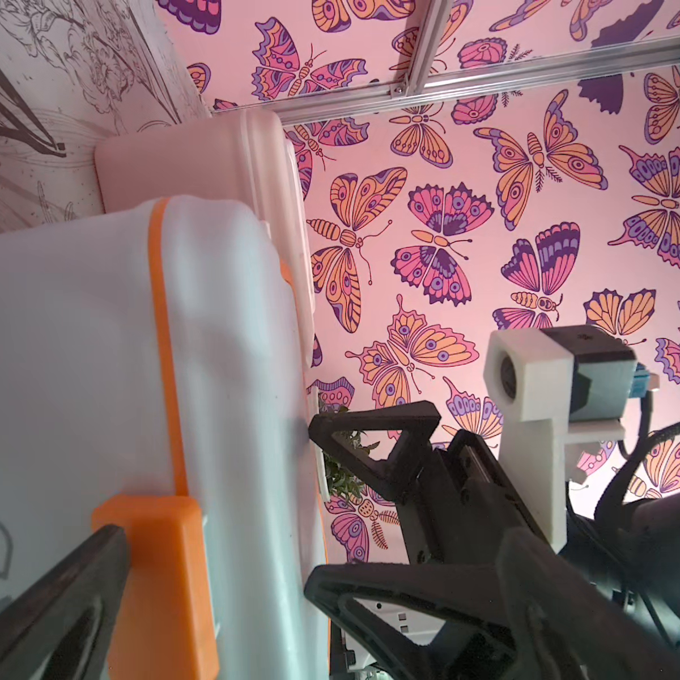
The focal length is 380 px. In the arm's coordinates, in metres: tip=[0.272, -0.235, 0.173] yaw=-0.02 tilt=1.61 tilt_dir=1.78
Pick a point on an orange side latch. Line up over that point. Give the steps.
Orange side latch: pixel (156, 582)
Going straight down, the gripper lands at: (184, 569)
Offset right in the picture ≈ 0.002 m
Offset up in the picture ≈ 0.000 m
Picture right, in the arm's axes = (cos(yaw), sin(yaw)) = (cos(-0.02), sin(-0.02)) = (1.000, -0.020)
Picture up, in the arm's axes = (-sin(yaw), cos(yaw)) = (0.020, 1.000)
Move = offset right × picture right + offset up × picture up = 0.002 × (1.000, -0.020) + 0.000 × (0.020, 1.000) = (0.002, 0.000) m
Target = tip + move = (0.272, -0.235) + (0.002, 0.000) = (0.274, -0.235) m
Length of the move = √(0.002² + 0.000²) = 0.002 m
Lined up to begin with (within 0.02 m)? 0.002 < 0.02, so yes
